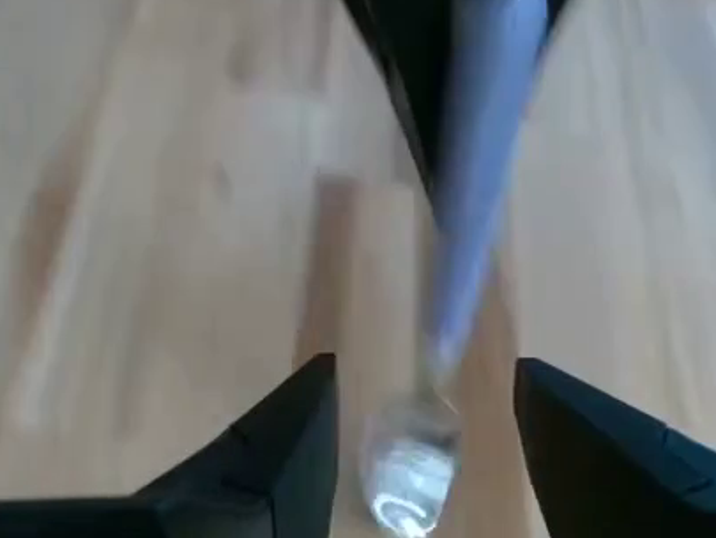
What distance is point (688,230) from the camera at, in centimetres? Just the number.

26.3

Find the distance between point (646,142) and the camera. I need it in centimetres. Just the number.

28.3

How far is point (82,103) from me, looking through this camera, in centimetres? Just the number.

23.9

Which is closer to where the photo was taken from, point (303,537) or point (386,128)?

point (303,537)

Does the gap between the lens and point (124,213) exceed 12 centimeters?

Yes

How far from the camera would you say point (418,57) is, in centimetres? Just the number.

12.1

